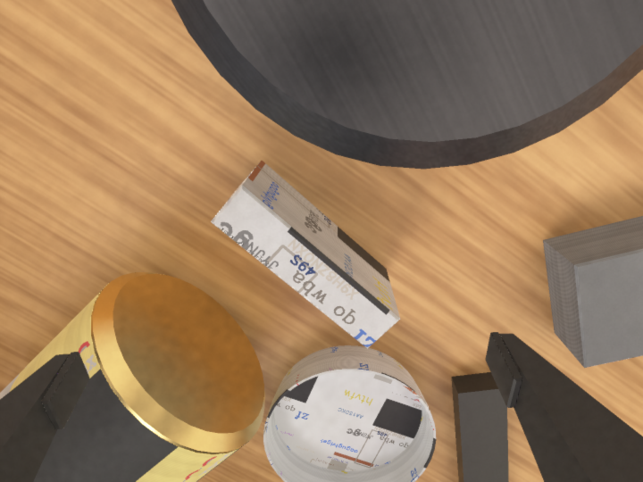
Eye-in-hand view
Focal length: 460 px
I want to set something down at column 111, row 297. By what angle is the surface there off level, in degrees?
Approximately 81 degrees.

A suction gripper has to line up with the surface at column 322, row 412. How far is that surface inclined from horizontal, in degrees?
Approximately 0 degrees.

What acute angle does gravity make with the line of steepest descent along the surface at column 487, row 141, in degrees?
Approximately 45 degrees.

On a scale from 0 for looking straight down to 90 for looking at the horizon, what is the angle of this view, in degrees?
Approximately 20 degrees.

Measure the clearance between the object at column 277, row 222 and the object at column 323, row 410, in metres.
Approximately 0.02 m.

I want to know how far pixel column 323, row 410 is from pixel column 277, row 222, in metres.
Approximately 0.11 m.

